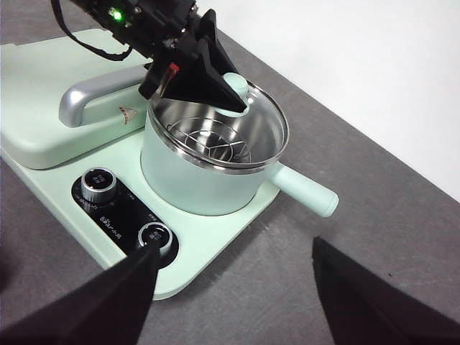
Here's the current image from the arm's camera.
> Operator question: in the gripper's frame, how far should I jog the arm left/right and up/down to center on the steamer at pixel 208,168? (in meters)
left: 0.026 meters, down: 0.037 meters
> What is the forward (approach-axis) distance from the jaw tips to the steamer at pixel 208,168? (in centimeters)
18.3 centimeters
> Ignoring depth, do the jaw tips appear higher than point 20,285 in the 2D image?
yes
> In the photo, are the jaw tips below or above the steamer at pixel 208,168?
below
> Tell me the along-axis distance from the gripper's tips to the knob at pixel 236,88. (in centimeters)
22.2 centimeters
